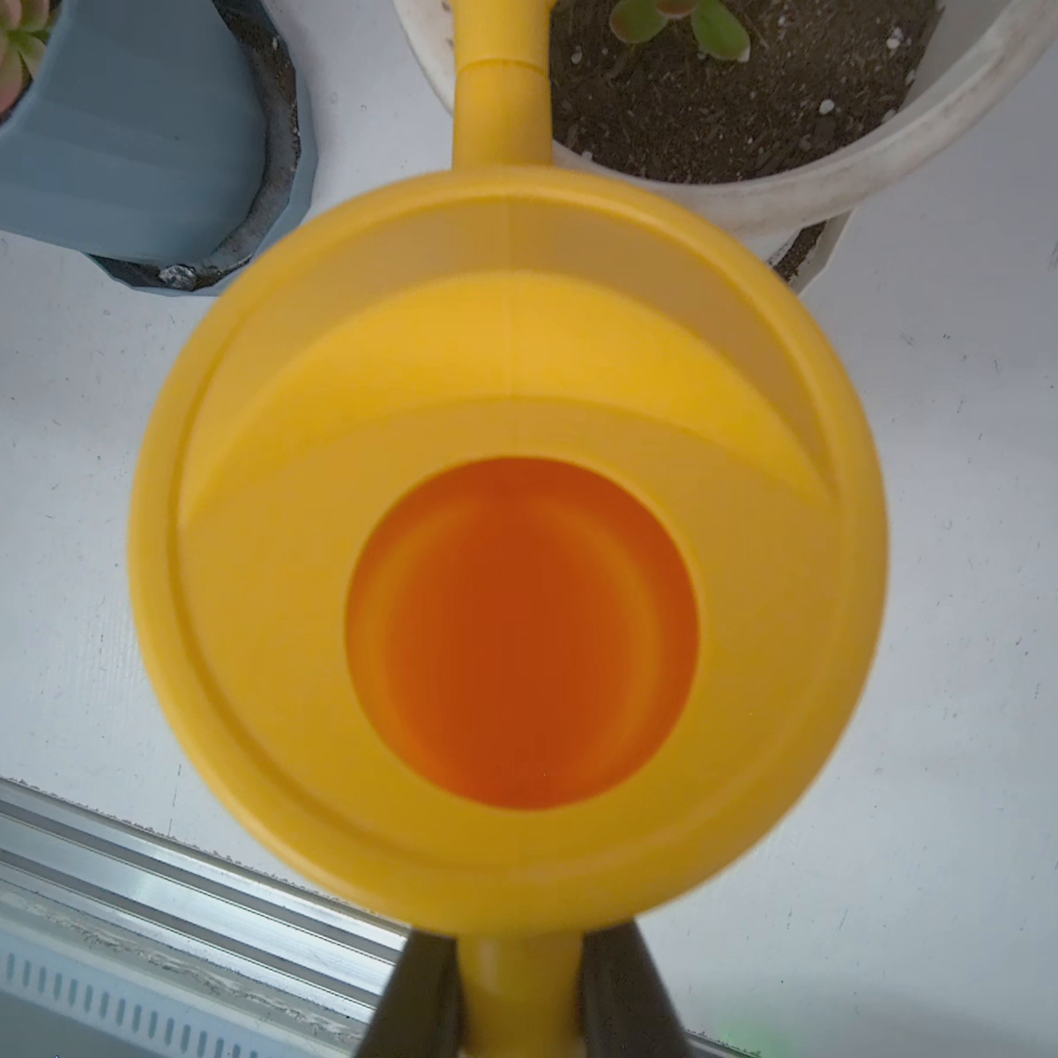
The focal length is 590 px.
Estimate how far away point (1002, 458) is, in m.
0.266
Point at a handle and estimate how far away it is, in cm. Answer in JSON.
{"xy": [494, 126], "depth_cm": 9.4}
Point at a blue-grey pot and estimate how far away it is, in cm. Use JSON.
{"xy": [123, 167], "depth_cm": 21.0}
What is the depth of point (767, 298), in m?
0.082
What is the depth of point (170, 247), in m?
0.261
